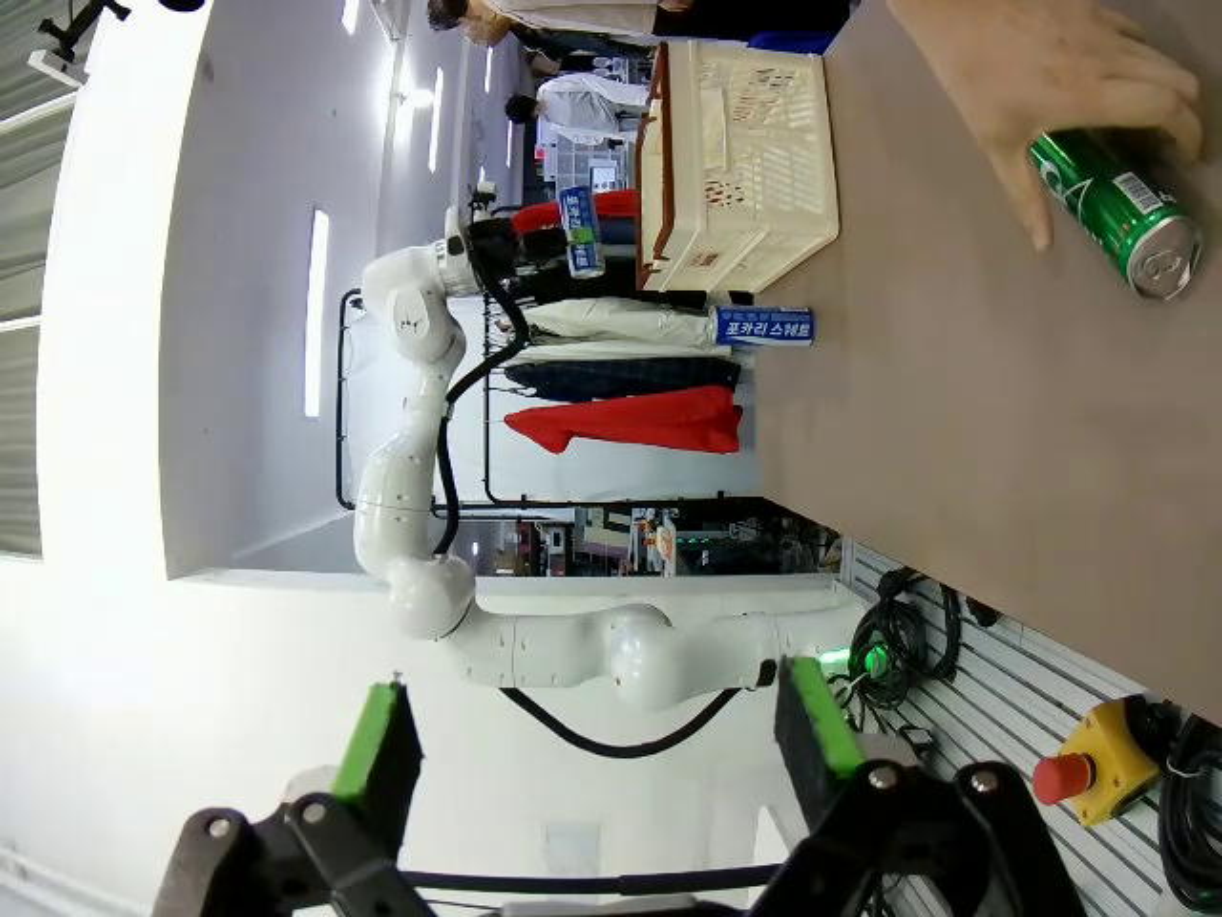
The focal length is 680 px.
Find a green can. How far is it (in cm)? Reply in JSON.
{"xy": [1135, 220], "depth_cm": 23.4}
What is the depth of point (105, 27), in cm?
175.9
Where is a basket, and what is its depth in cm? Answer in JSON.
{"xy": [736, 172], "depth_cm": 72.5}
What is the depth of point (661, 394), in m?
2.211
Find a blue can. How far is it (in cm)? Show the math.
Location: (745, 325)
Endpoints: (716, 325), (814, 325)
Size in the image = 814 - 716 = 98 px
Real size: about 12.7 cm
Depth = focal length * real size / size in the image = 680 * 12.7 / 98 = 88.1 cm
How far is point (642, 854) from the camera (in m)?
2.136
